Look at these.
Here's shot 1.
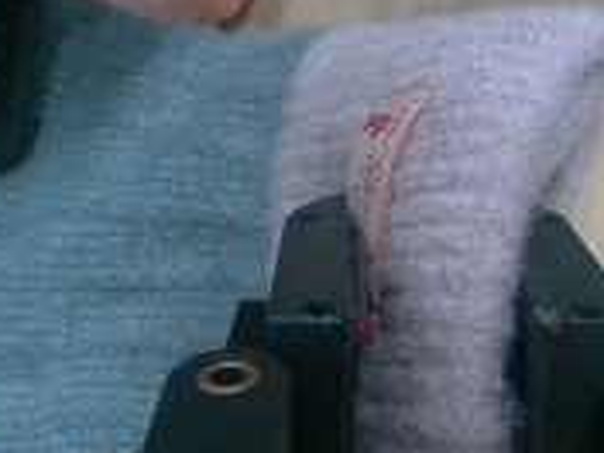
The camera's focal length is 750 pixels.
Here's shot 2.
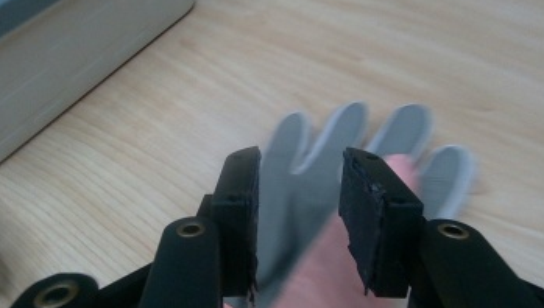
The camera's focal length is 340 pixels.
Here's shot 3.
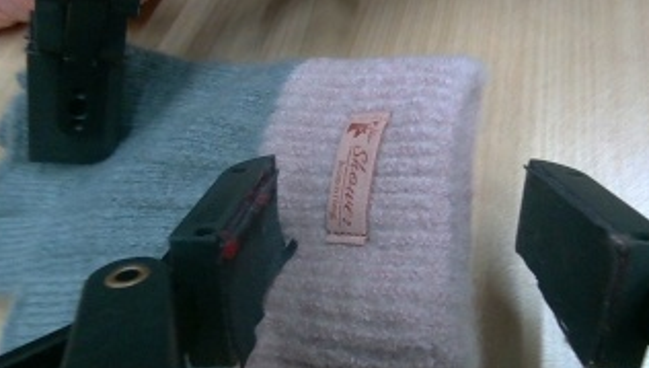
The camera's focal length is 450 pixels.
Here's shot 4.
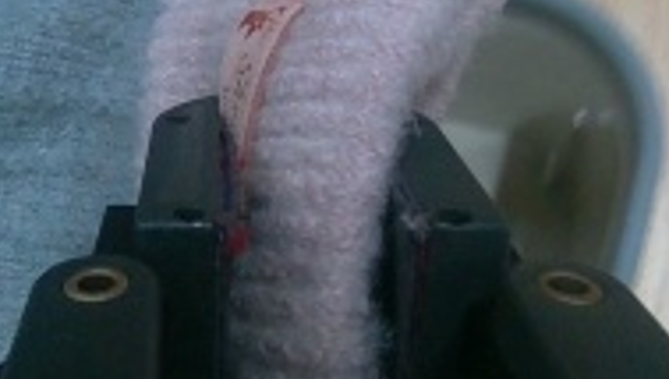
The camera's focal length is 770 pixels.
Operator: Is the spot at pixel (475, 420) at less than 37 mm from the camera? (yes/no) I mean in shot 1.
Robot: No
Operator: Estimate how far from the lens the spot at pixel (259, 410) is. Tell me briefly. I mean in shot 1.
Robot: About 67 mm from the camera.
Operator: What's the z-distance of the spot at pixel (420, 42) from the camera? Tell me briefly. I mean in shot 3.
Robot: Estimated at 161 mm.
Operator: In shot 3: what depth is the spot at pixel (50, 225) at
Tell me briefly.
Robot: About 130 mm from the camera.
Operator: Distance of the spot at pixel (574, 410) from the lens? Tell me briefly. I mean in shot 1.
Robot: 74 mm.
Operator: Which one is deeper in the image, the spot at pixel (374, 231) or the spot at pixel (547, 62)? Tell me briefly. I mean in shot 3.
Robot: The spot at pixel (547, 62) is further.
